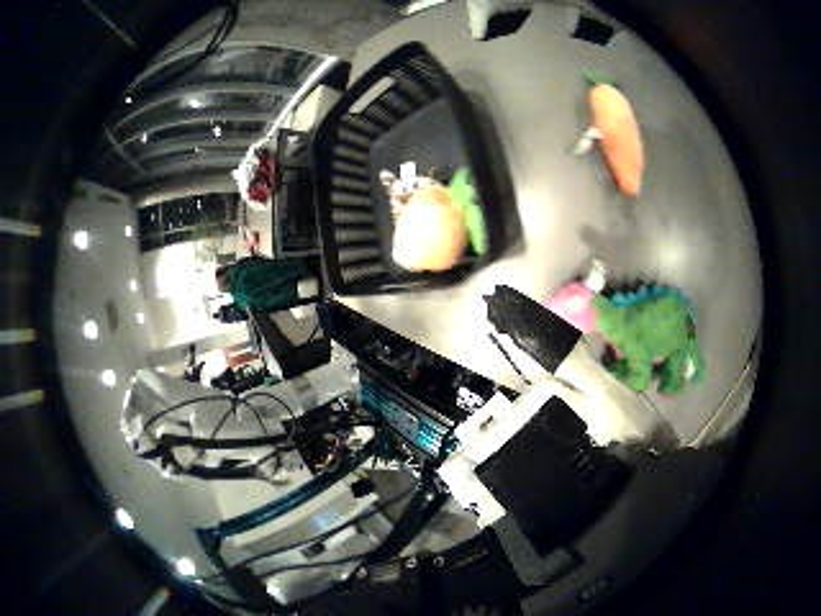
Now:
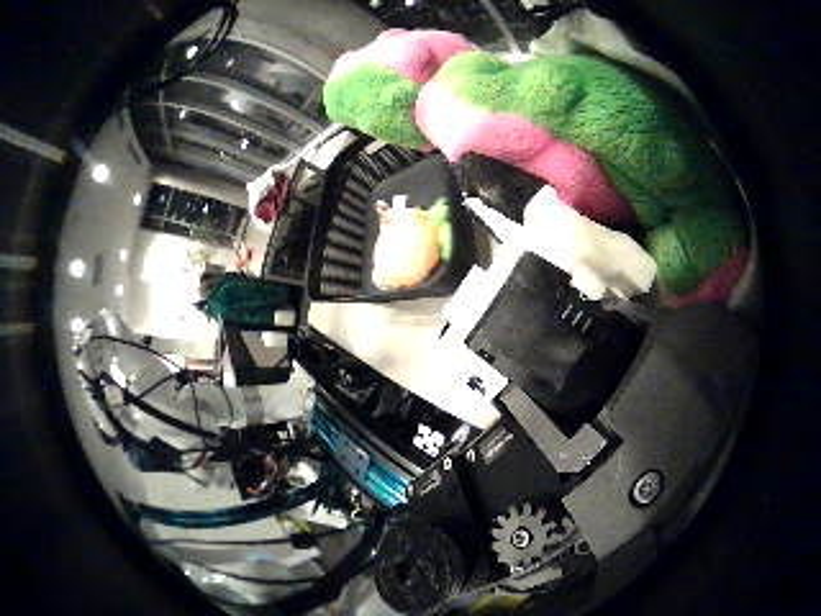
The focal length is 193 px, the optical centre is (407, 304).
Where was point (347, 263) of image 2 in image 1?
[362, 240]
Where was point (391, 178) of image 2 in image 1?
[388, 133]
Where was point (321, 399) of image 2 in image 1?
[366, 373]
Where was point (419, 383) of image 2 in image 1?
[457, 355]
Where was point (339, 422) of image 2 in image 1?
[386, 391]
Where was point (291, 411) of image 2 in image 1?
[340, 388]
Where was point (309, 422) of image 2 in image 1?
[357, 393]
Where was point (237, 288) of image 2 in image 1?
[254, 273]
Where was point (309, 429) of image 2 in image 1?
[359, 398]
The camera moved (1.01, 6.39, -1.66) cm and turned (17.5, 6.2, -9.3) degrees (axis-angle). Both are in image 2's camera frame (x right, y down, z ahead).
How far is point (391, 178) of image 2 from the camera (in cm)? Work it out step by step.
In image 1: (388, 133)
Lens distortion: too large to triangulate
Estimated depth ~ 45.3 cm
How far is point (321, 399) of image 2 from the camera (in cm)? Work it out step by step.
In image 1: (366, 373)
Lens distortion: too large to triangulate
Estimated depth ~ 41.4 cm
